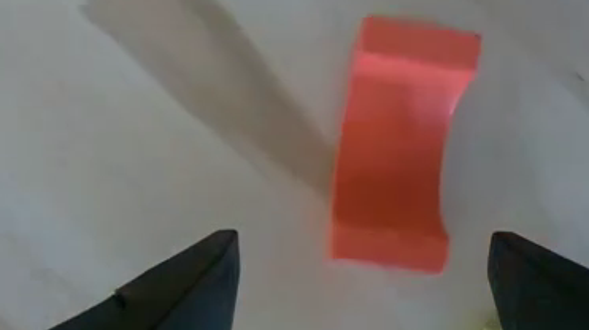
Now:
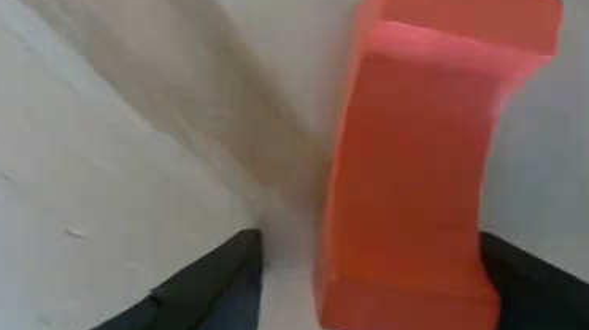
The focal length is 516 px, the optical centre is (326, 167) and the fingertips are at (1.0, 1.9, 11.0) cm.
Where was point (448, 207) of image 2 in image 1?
[417, 179]
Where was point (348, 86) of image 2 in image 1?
[346, 100]
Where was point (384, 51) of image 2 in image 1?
[370, 76]
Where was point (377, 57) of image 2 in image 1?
[365, 80]
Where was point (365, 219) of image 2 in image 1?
[359, 187]
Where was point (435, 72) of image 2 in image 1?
[400, 86]
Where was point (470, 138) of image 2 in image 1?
[430, 131]
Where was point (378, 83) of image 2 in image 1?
[366, 97]
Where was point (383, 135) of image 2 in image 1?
[371, 131]
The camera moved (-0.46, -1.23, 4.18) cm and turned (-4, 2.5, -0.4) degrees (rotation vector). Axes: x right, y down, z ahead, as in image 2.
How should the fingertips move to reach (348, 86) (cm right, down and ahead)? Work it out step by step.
Match in image 1: (346, 100)
Lens distortion: small
Without the rotation = (346, 100) rotated by (4, -2.5, 0.4) degrees = (324, 63)
Parallax in x = 324 - 348 = -24 px
Pixels from centre = 324 - 326 = -2 px
Depth = (focal length * move right - pixels from centre * move ahead) / parallax = (516 * (-0.46) - (-2) * 4.18) / (-24) = (-237.36 - (-8.36)) / (-24) = -229 / (-24) = 9.5 cm
Right of the camera = (x - centre x) * depth / focal length = (348 - 326) * 9.5 / 516 = 0.4 cm
Down from the camera = (y - centre y) * depth / focal length = (86 - 167) * 9.5 / 516 = -1.5 cm
Offset = (right, down, depth) - fingertips = (0.4, -1.5, 9.5) - (1.0, 1.9, 11.0) = (-0.6, -3.4, -1.5) cm
Is that point where the fingertips would close? no
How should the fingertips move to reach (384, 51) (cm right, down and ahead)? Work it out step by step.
Match in image 1: (370, 76)
Lens distortion: small
Without the rotation = (370, 76) rotated by (4, -2.5, 0.4) degrees = (349, 39)
Parallax in x = 349 - 384 = -35 px
Pixels from centre = 349 - 326 = 23 px
Depth = (focal length * move right - pixels from centre * move ahead) / parallax = (516 * (-0.46) - 23 * 4.18) / (-35) = (-237.36 - 96.14) / (-35) = -333.5 / (-35) = 9.5 cm
Right of the camera = (x - centre x) * depth / focal length = (384 - 326) * 9.5 / 516 = 1.1 cm
Down from the camera = (y - centre y) * depth / focal length = (51 - 167) * 9.5 / 516 = -2.1 cm
Offset = (right, down, depth) - fingertips = (1.1, -2.1, 9.5) - (1.0, 1.9, 11.0) = (0.1, -4.0, -1.5) cm
Is that point where the fingertips would close? no
